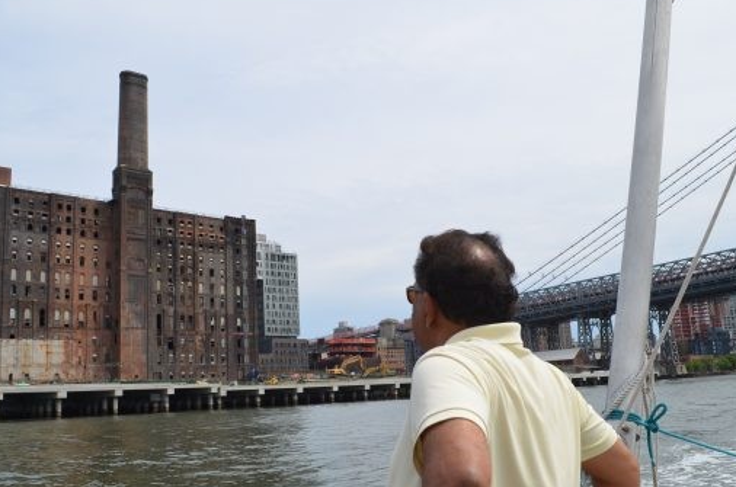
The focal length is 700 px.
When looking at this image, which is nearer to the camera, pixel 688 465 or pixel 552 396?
pixel 552 396

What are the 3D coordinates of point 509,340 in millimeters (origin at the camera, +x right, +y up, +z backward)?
(361, -249, -1791)

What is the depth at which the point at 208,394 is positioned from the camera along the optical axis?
63.6m

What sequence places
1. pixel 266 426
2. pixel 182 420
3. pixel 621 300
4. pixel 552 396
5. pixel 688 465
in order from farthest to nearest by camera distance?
pixel 182 420 → pixel 266 426 → pixel 688 465 → pixel 621 300 → pixel 552 396

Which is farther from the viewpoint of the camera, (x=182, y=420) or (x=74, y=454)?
(x=182, y=420)

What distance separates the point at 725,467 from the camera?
1462 cm

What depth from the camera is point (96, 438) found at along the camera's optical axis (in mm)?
30086

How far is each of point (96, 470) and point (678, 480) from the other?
13907 mm

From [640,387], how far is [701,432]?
828 inches

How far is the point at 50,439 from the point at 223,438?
772 centimetres

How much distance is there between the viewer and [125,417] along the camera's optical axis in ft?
166

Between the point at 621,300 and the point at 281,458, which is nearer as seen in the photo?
the point at 621,300

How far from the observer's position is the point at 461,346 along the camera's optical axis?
163 cm

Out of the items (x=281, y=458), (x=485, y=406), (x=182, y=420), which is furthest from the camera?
(x=182, y=420)

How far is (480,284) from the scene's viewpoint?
1.83m

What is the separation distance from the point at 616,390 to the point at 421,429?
2.96 meters

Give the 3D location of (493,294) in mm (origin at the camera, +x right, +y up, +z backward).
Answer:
(329, -134, -1842)

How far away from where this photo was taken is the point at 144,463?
1964 cm

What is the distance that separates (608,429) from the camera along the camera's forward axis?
84.5 inches

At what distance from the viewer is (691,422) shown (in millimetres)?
26300

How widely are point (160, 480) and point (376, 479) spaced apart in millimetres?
4920

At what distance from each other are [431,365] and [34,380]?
8531cm

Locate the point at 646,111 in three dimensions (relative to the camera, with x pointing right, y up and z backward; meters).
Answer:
(1.67, 0.79, -4.27)
